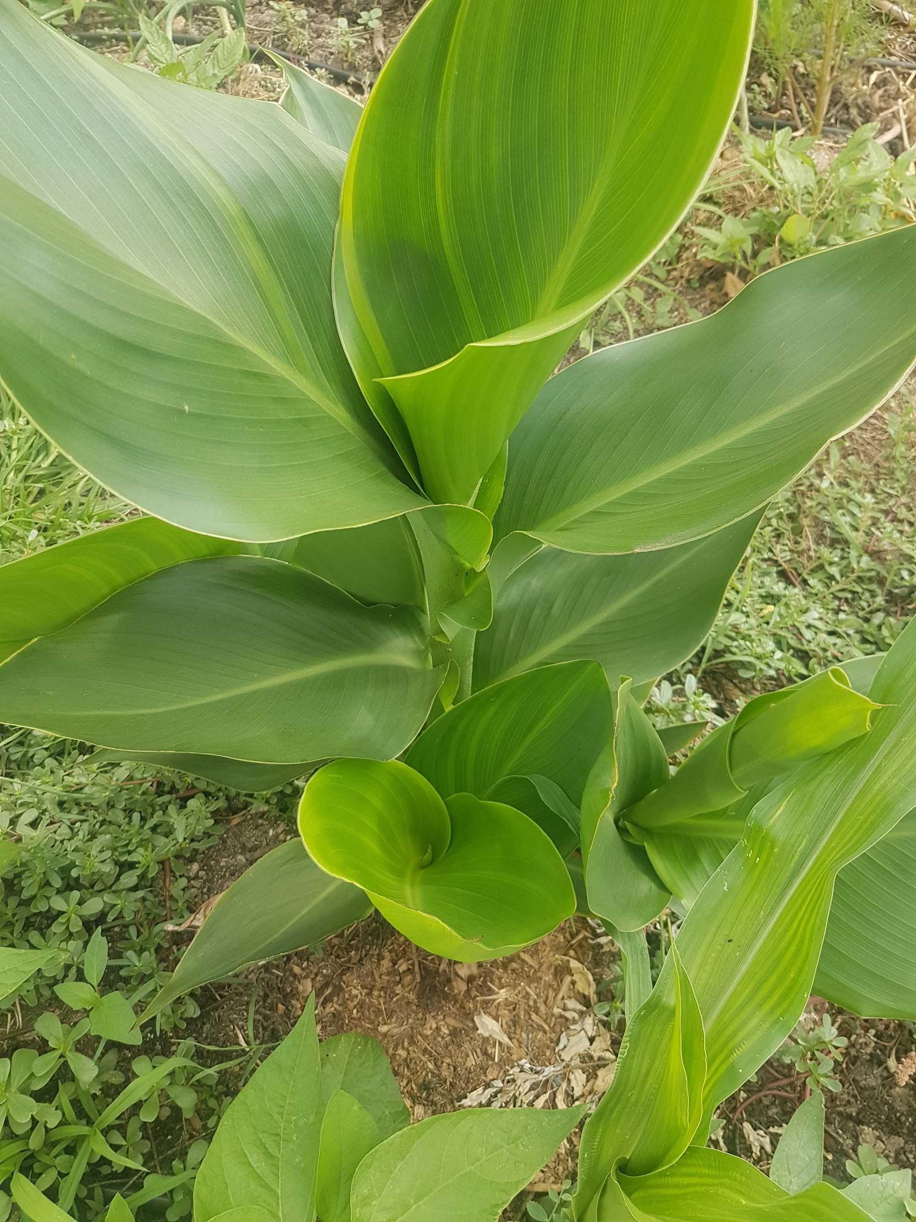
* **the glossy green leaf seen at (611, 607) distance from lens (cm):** 71.7
